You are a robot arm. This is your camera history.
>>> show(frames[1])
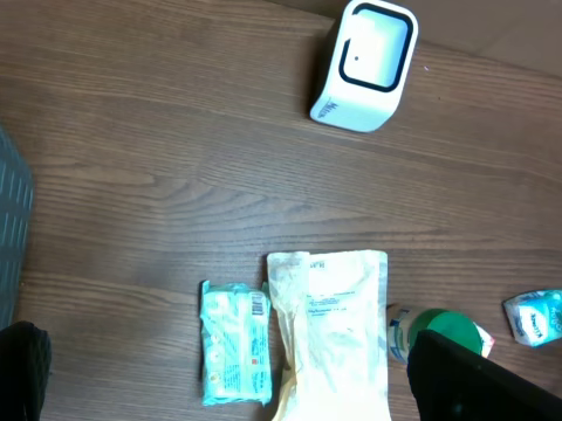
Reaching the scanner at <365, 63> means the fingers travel 152 millimeters to the right, 35 millimeters up and 372 millimeters forward.
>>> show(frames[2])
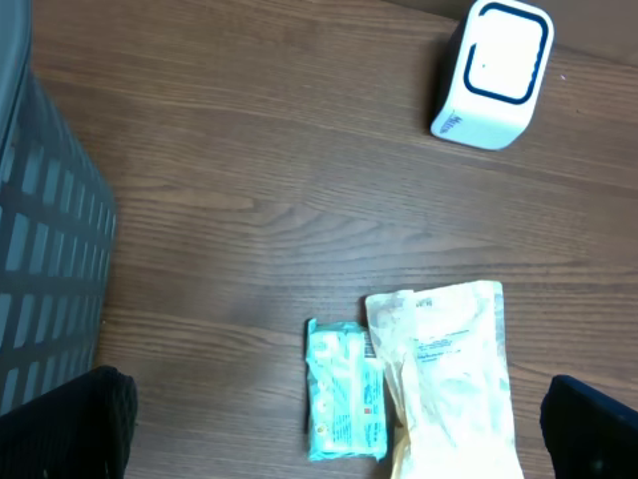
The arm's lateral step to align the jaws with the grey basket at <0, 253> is 139 millimeters to the left.
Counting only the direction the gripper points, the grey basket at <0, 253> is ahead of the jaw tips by 87 millimeters.
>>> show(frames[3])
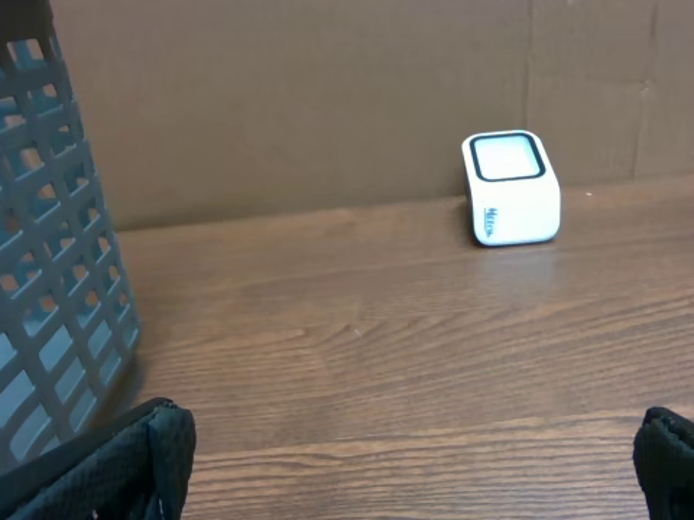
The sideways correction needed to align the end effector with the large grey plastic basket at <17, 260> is 189 millimeters to the left.
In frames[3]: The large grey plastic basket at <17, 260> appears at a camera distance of 225 millimeters.
